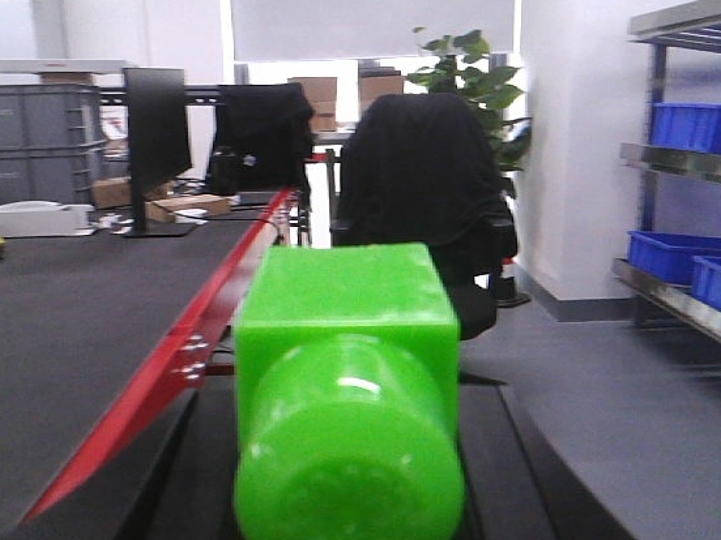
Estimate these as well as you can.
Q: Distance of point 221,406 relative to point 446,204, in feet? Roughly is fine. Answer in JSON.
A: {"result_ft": 7}
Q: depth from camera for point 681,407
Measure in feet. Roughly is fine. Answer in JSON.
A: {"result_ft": 8}
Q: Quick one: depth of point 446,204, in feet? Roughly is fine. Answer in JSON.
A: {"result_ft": 8}
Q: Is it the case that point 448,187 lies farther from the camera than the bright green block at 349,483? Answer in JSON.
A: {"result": true}
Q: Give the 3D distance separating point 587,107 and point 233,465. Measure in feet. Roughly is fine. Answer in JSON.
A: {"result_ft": 10}
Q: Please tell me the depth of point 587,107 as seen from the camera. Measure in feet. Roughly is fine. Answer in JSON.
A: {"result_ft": 9}
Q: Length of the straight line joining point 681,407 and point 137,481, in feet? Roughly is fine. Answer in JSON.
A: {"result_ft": 8}
